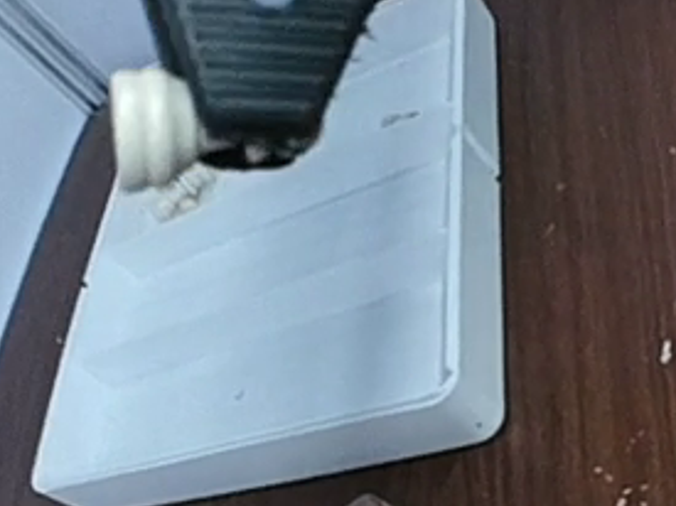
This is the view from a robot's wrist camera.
depth separation the spot at <551, 335> to the spot at <532, 28> (millimetres) = 121
the spot at <632, 480> depth (millimetres) = 275
sensor-to-spot at <47, 197> distance (millimetres) = 755
Euclidean distance the spot at <497, 406> to the spot at <632, 480> (millimetres) = 64
farther of the spot at <571, 116> and the spot at <497, 406> = spot at <571, 116>
the spot at <583, 350> depth (millimetres) = 318
the spot at <532, 28> distance from the spot at <583, 350> (millimetres) = 217
